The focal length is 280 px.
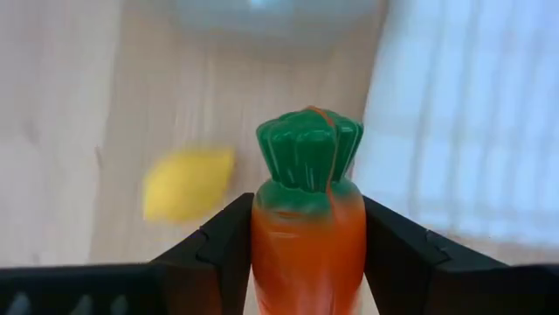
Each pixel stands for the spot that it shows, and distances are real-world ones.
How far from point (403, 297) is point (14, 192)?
0.805 feet

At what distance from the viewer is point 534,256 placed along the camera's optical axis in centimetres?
16.6

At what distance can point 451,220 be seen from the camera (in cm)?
16.5

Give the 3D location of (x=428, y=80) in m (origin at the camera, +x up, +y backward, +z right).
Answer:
(0.049, -0.172, 0.090)

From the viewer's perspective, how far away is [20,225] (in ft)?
0.635

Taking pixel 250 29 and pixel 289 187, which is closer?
pixel 289 187

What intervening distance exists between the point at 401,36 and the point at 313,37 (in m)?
0.055

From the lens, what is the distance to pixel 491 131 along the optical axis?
17.2 cm

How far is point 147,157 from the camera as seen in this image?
0.640 ft

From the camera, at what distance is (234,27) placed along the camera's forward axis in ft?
0.617

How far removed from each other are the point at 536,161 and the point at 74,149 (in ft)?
0.980

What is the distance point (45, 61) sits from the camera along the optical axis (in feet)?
0.636

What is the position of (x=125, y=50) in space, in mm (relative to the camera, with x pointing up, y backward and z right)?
(76, -194, -108)

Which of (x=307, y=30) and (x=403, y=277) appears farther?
(x=307, y=30)

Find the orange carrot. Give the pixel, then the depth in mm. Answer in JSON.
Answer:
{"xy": [307, 236], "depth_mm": 77}

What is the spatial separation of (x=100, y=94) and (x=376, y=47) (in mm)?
192

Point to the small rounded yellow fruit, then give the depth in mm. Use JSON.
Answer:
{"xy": [188, 185], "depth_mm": 162}

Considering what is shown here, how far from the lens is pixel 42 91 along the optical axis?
194 millimetres
